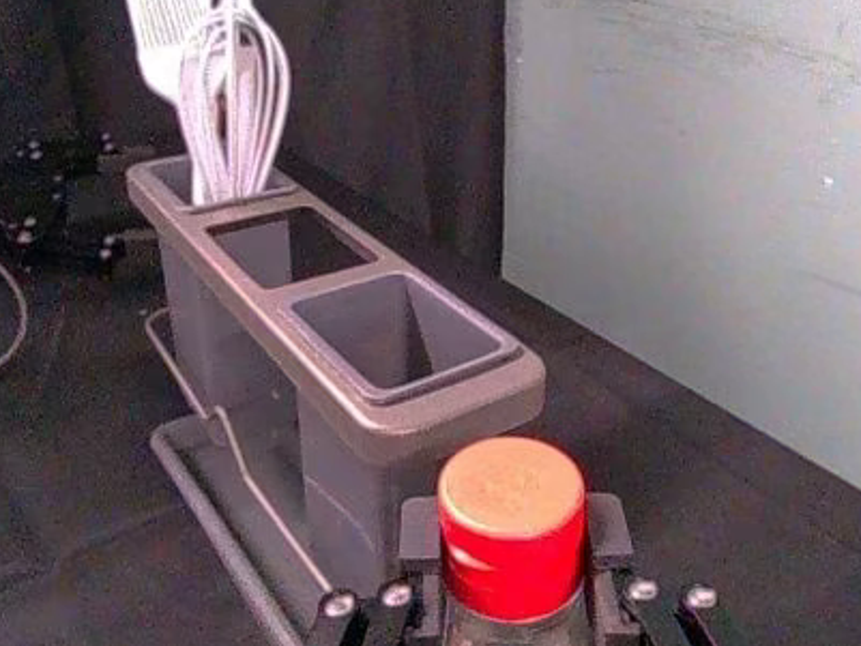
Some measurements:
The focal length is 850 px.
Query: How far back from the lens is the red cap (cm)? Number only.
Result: 14.4
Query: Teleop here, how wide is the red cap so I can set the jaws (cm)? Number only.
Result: 2.4
